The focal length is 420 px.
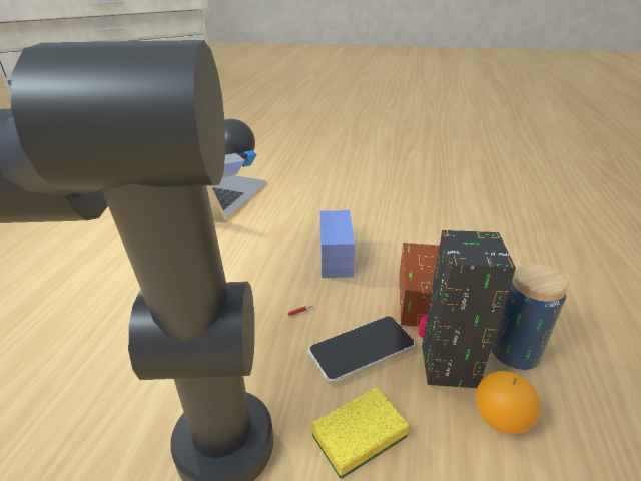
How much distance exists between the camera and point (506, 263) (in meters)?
0.468

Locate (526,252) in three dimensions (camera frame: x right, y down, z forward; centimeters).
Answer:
(40.9, 2.3, 84.3)

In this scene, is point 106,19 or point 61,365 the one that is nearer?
point 61,365

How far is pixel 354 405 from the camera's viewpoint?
52.7cm

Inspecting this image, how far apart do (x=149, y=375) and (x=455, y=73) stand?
2191mm

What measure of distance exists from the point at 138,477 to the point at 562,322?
64.1cm

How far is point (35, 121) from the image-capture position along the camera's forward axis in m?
0.226

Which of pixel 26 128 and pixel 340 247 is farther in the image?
pixel 340 247

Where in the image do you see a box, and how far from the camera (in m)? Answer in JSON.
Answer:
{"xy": [465, 307], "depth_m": 0.499}

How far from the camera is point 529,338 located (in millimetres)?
562

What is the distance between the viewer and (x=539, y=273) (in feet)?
1.819

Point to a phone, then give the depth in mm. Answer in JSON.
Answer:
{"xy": [361, 349], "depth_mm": 625}

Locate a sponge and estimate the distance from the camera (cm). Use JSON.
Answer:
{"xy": [359, 431], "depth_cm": 49.8}

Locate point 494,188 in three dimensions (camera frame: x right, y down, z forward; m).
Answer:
(0.440, -0.131, 1.074)

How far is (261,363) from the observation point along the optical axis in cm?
61.6

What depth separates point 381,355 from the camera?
0.616m

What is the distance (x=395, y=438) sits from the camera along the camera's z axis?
50.1cm

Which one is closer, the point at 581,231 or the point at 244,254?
the point at 244,254

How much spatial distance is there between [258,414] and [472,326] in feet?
0.912

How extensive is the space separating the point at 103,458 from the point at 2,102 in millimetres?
1870
